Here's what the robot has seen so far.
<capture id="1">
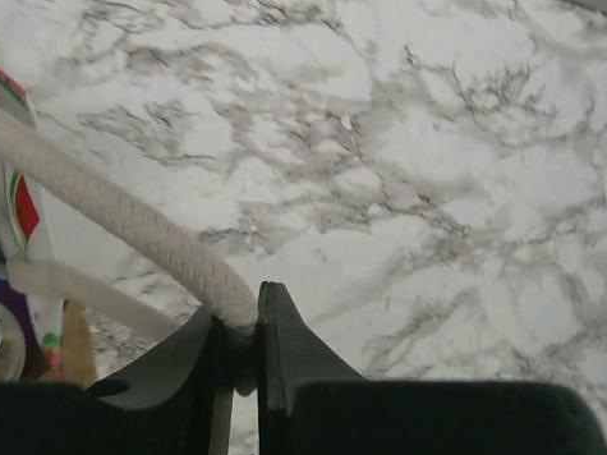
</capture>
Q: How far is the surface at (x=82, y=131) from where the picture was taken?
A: Somewhere near 11.6 inches.
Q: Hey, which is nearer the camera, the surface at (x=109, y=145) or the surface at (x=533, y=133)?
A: The surface at (x=109, y=145) is closer to the camera.
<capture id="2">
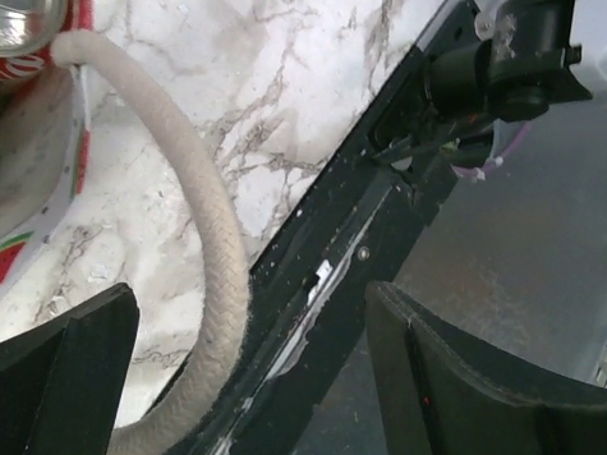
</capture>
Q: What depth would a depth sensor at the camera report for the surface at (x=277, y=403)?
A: 15.9 inches.
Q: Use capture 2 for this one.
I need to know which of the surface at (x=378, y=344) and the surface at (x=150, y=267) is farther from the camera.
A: The surface at (x=150, y=267) is deeper.
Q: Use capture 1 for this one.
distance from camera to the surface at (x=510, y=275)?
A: Estimated at 19.5 inches.
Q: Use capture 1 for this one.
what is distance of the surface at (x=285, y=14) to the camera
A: Close to 13.9 inches.
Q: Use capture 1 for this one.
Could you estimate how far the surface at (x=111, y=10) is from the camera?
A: Its depth is about 11.7 inches.
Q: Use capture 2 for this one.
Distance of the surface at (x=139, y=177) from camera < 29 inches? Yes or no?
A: Yes.
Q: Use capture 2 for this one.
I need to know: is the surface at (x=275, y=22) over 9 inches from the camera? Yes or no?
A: Yes.
